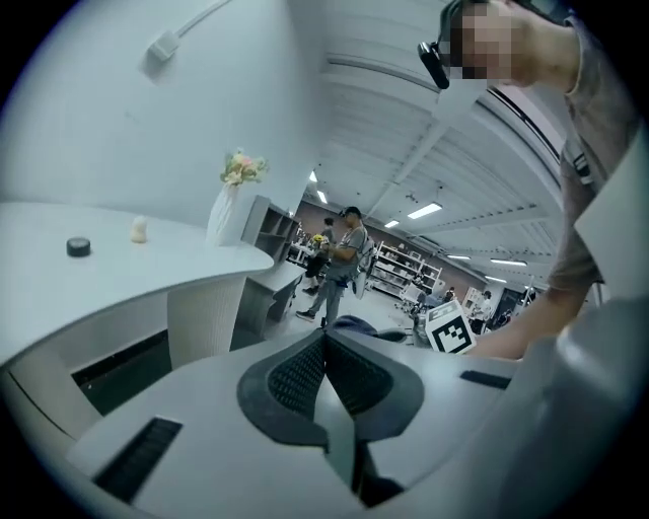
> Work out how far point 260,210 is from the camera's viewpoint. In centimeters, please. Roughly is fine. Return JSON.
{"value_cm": 113}
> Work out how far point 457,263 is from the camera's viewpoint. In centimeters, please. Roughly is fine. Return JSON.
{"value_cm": 459}
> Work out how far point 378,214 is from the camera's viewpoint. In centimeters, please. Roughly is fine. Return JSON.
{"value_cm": 514}
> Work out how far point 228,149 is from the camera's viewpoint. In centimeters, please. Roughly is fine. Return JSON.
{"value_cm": 67}
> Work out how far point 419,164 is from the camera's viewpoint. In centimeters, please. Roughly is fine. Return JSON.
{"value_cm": 210}
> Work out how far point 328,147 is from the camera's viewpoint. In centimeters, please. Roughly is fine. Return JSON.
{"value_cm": 268}
